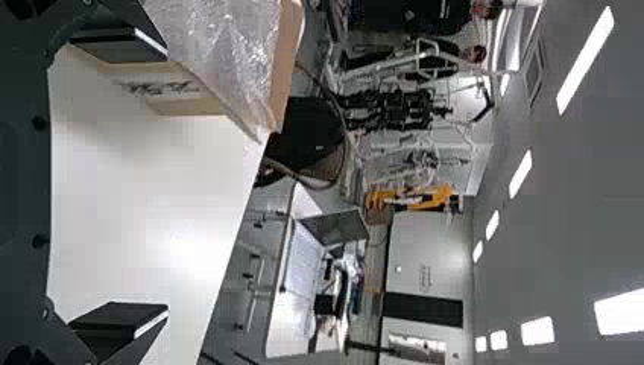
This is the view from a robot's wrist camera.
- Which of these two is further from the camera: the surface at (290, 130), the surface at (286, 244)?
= surface at (290, 130)
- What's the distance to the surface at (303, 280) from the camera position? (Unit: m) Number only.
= 1.28
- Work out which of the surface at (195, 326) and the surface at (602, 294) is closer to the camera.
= surface at (195, 326)
